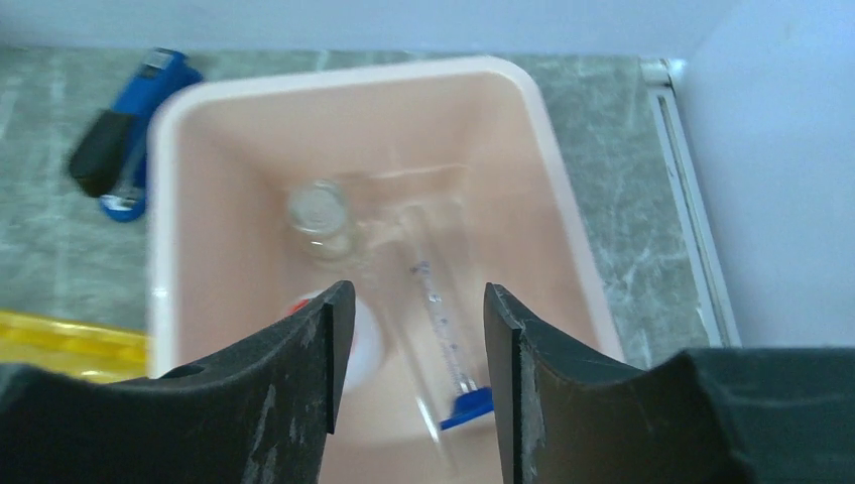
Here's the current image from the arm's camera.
Q: In a selfie-style mirrored version of this photo, is the blue stapler on the left side?
A) yes
B) no
A: B
Q: Which border of the frame, right or left, lies furthest from the blue stapler?
A) right
B) left
A: A
